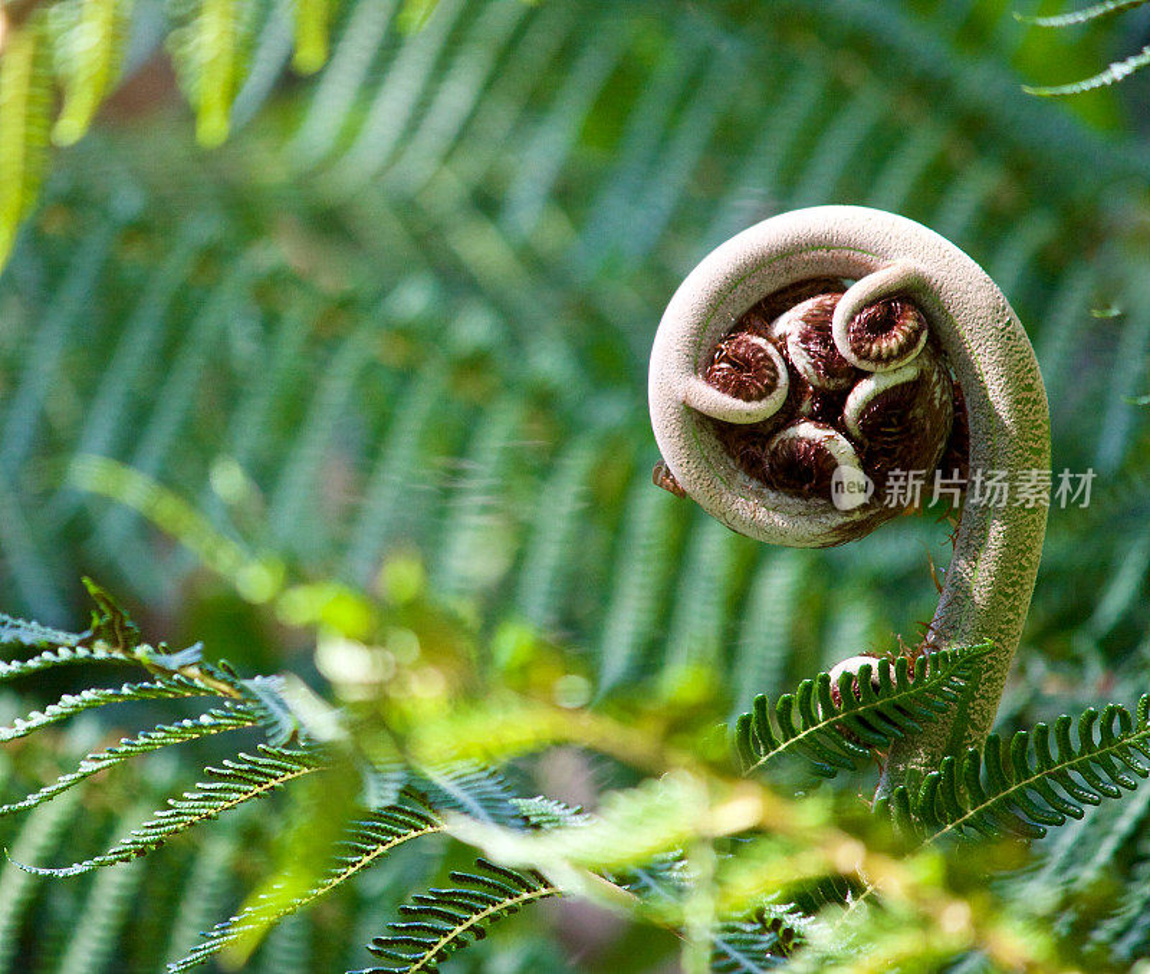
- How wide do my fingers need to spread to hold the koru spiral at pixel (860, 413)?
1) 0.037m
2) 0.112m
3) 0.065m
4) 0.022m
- 3)
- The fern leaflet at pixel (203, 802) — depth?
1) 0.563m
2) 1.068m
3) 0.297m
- 3)
